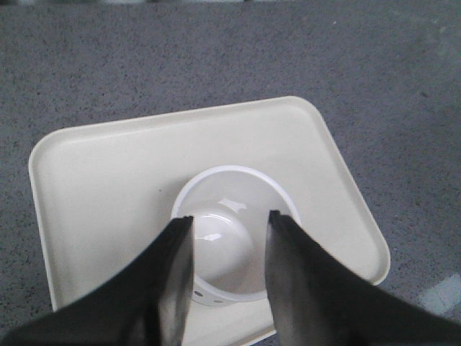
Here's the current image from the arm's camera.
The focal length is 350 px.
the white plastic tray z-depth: 12 inches.
